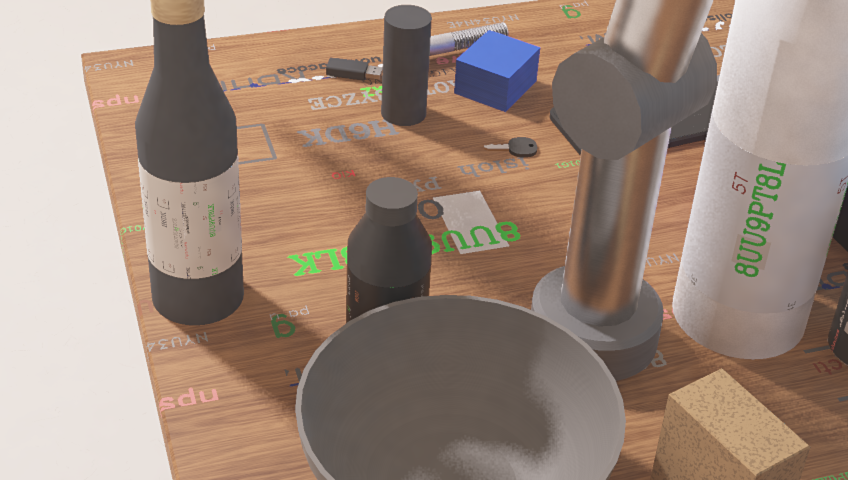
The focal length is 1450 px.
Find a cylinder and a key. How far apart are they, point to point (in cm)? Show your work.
Cylinder: pixel (405, 64), depth: about 107.5 cm
Key: pixel (516, 147), depth: about 109.1 cm
Offset across the image: about 10.3 cm
Depth offset = 109.1 - 107.5 = 1.6 cm
Total distance = sqrt(offset across the image^2 + depth offset^2) = sqrt(10.3^2 + 1.6^2) = 10.4 cm
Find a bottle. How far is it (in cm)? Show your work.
Location: (189, 174)
Opposite edges: (139, 164), (237, 159)
Size in pixels = sqrt((237 - 139)^2 + (164 - 159)^2) = 98 px
Physical size: about 5.8 cm
Distance from the camera = focal length * physical size / size in pixels = 1450 * 5.8 / 98 = 85.8 cm
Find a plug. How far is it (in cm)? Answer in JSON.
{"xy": [352, 69], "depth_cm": 115.1}
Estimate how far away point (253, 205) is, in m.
1.03
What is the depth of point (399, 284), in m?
0.85
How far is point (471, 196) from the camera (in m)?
1.05
